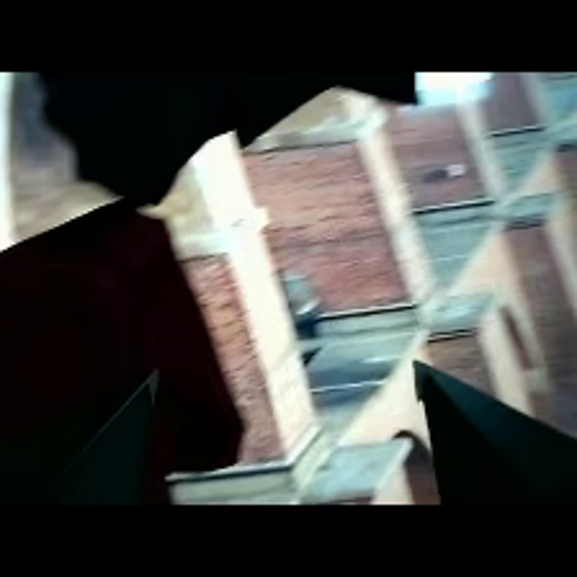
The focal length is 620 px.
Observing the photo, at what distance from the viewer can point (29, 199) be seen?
0.39m

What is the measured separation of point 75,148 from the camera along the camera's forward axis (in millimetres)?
394

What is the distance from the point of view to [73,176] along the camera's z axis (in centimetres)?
39.4

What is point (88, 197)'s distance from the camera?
395 mm

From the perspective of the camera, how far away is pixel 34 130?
39.2 cm
